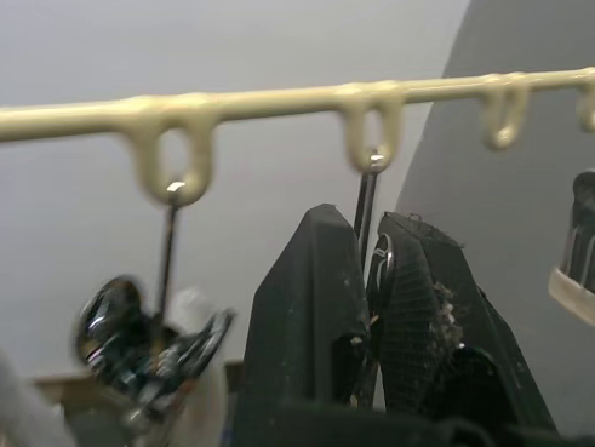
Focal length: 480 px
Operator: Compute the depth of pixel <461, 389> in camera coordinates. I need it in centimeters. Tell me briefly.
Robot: Close to 6.6 centimetres.
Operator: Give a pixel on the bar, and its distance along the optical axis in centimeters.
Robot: <263, 99>, 10.6 centimetres
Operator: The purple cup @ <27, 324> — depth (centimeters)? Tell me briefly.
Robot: I don't see any purple cup in this image.
